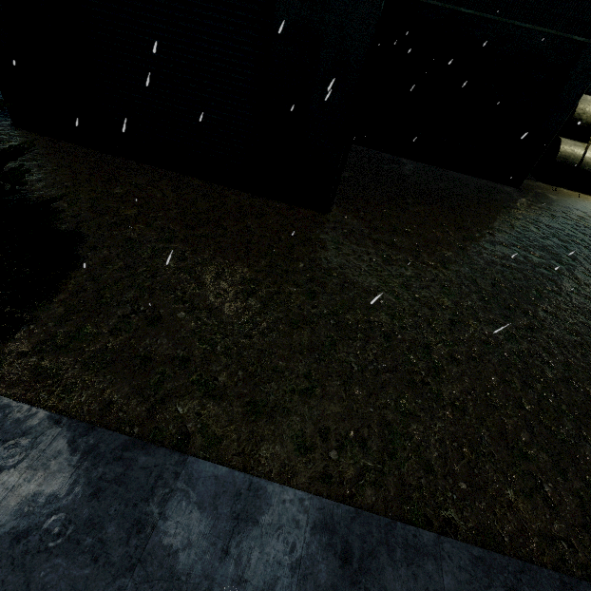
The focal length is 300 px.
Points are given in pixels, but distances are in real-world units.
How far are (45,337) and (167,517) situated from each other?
2.74m

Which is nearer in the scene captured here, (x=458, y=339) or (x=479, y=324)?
(x=458, y=339)

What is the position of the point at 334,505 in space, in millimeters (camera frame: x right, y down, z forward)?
(378, 2018, 2898)

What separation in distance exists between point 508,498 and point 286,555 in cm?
261

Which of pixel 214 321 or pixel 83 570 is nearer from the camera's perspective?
pixel 83 570

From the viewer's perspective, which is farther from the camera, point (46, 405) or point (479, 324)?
point (479, 324)

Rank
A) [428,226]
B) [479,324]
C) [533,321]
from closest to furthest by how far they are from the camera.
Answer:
[479,324]
[533,321]
[428,226]

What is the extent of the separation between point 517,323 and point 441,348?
2.17 m

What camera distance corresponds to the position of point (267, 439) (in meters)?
3.39

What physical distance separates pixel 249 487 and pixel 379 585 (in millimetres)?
1336

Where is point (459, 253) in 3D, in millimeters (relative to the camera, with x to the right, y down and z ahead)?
(4197, -1073, 7751)

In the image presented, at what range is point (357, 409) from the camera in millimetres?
3873

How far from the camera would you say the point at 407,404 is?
13.4ft

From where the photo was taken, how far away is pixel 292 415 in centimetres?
365

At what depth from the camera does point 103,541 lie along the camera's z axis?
2426 millimetres

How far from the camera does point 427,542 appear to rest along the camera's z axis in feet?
9.23

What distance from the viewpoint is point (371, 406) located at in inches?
156

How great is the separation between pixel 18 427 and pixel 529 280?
9.58m

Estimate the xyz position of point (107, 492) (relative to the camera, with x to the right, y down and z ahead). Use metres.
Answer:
(-1.64, 1.72, 2.66)

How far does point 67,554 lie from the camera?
2334 millimetres

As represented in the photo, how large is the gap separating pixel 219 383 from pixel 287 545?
1.82m

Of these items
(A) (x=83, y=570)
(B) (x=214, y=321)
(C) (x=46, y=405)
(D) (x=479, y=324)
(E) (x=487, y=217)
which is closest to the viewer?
(A) (x=83, y=570)

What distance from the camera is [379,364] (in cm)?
450
